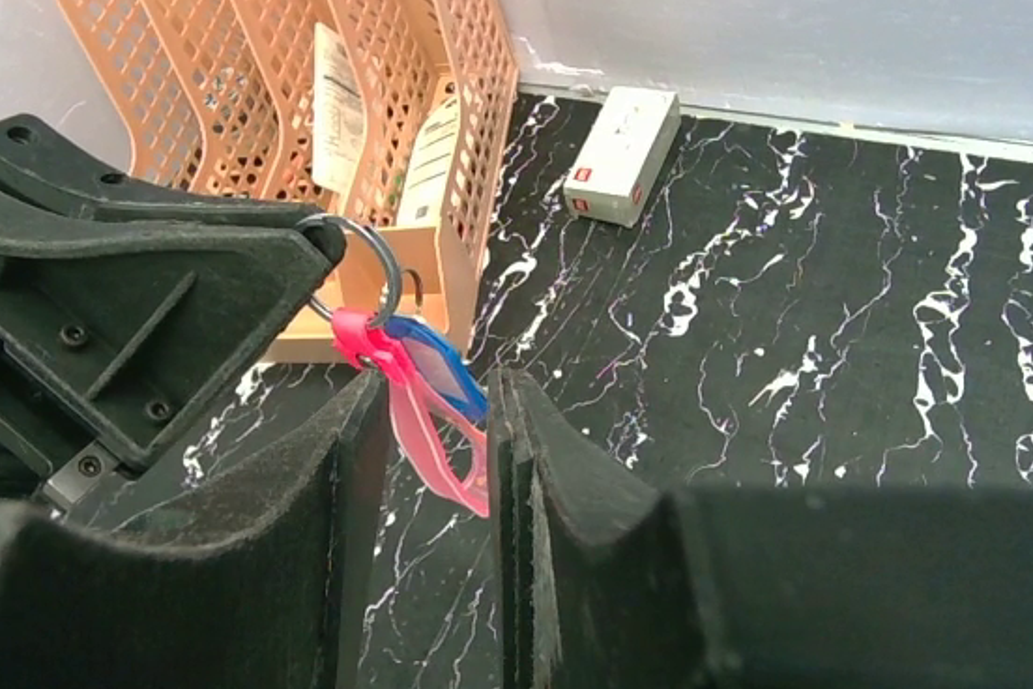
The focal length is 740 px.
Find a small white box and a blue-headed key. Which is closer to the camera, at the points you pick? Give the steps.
Small white box: at (624, 154), depth ~ 56.7 cm
Blue-headed key: at (442, 366), depth ~ 18.5 cm
Comparison: 18.5 < 56.7
Closer to the camera: blue-headed key
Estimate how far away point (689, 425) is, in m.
0.475
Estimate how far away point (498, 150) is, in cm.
65.0
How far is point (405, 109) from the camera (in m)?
0.668
